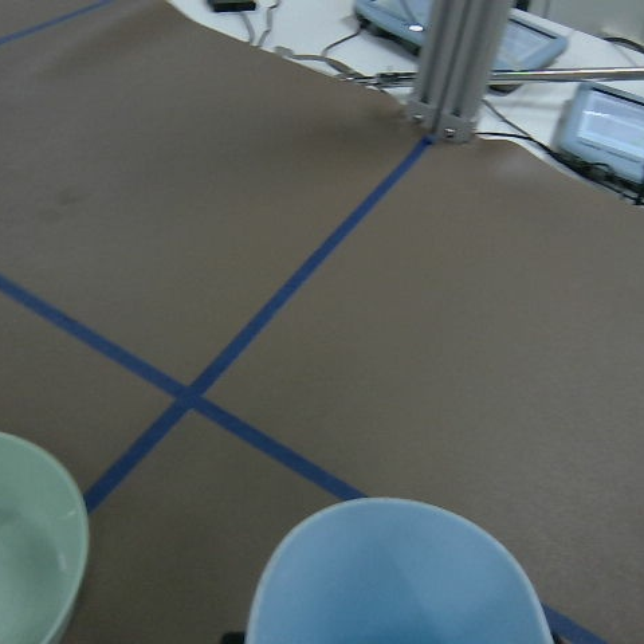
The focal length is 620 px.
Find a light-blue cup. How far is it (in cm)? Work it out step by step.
Pixel: (376, 570)
Opposite edges: (264, 571), (522, 571)
Span in the image = 522 - 264 = 258 px
Real span ~ 6.7 cm
Depth = focal length * real span / span in the image = 620 * 6.7 / 258 = 16.1 cm
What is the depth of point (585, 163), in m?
0.746
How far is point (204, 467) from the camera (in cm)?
32.6
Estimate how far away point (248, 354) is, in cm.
38.1
